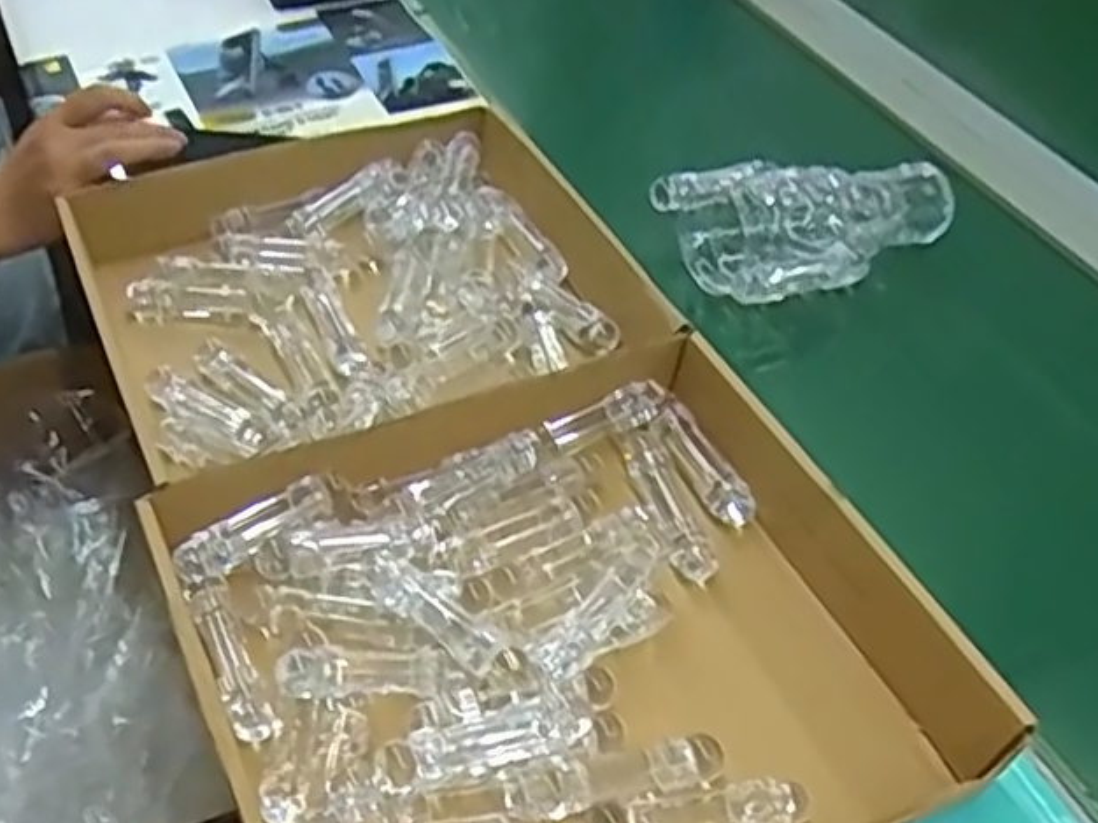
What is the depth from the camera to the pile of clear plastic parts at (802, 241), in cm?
71.1
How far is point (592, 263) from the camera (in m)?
0.643
